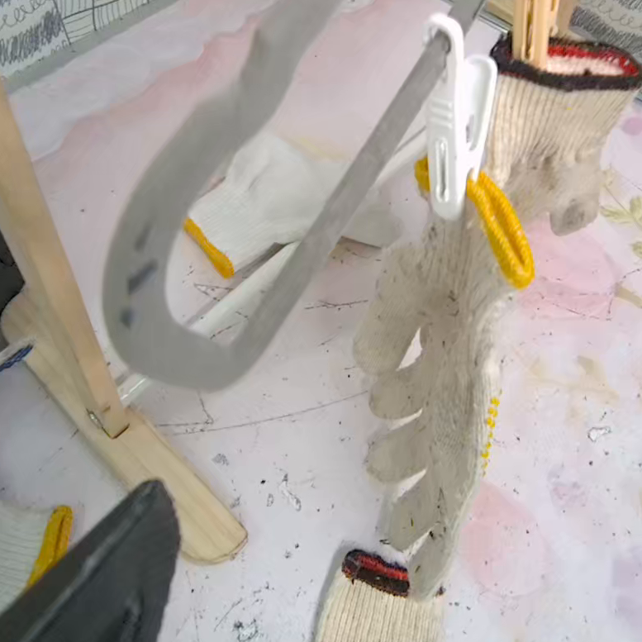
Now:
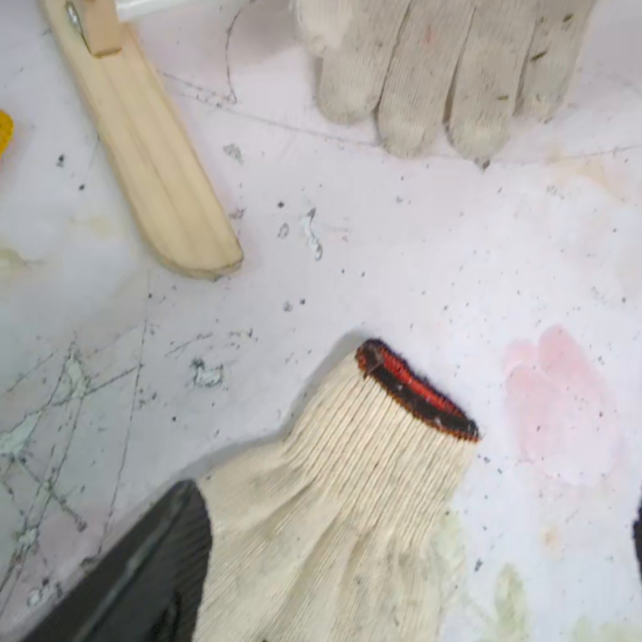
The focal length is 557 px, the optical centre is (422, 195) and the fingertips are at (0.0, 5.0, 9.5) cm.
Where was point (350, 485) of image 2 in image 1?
out of view
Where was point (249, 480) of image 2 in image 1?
out of view
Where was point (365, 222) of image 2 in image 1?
[323, 467]
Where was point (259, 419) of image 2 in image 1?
out of view
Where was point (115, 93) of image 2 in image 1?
[132, 457]
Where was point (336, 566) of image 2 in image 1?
out of view
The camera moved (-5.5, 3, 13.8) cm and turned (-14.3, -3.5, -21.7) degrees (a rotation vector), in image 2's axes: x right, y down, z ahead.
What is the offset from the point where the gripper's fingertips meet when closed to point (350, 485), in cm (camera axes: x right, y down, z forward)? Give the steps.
In image 1: out of view, so can't triangulate
Estimated depth ≈ 21.5 cm
Right of the camera ≈ -2.8 cm
Down from the camera ≈ 10.5 cm
Offset = (right, down, depth) - fingertips = (-2.8, 10.5, 21.5) - (0.0, 5.0, 9.5) = (-2.8, 5.5, 12.0) cm
If I closed now, would that point be between the fingertips? no
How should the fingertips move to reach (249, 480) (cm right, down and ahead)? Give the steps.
In image 1: out of view, so can't triangulate
Estimated depth ≈ 20.3 cm
Right of the camera ≈ -6.3 cm
Down from the camera ≈ 9.7 cm
Offset = (right, down, depth) - fingertips = (-6.3, 9.7, 20.3) - (0.0, 5.0, 9.5) = (-6.3, 4.7, 10.8) cm
If I closed now, would that point be between the fingertips? no
